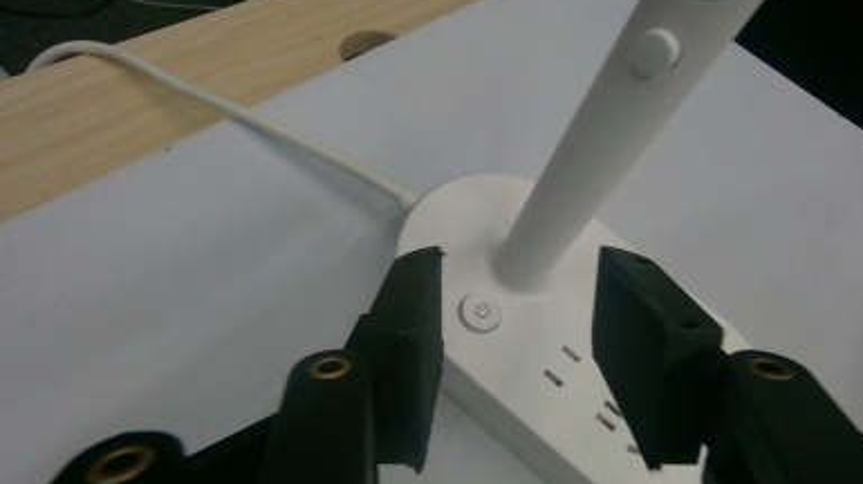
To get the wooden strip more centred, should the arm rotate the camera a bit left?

yes

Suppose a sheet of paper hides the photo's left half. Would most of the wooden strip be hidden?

yes

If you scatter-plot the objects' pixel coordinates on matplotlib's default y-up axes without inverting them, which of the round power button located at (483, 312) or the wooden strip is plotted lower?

the wooden strip

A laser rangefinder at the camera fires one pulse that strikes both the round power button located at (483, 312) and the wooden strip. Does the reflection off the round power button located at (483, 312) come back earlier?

yes

